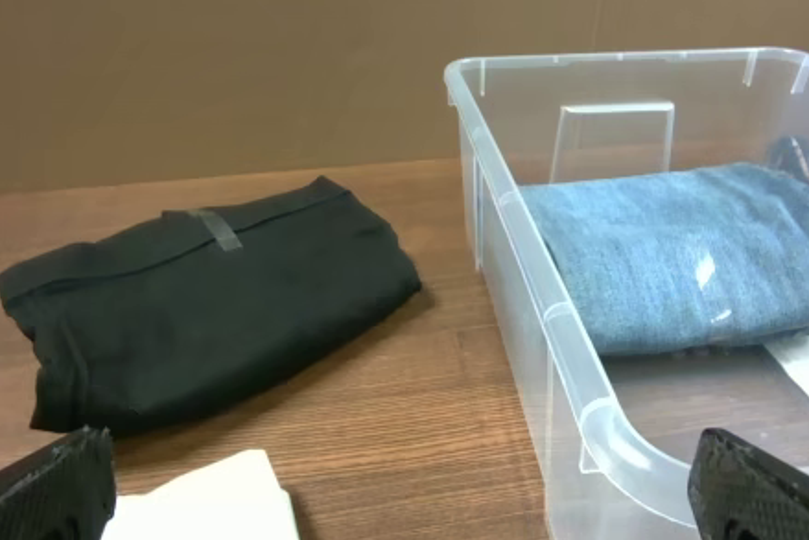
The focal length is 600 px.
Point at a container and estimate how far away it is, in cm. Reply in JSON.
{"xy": [579, 117], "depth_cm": 46.7}
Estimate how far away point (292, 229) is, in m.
0.43
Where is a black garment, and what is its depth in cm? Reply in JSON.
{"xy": [170, 317], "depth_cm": 34.5}
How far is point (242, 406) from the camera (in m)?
0.34
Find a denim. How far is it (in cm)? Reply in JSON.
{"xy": [719, 255], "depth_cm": 34.5}
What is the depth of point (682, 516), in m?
0.14
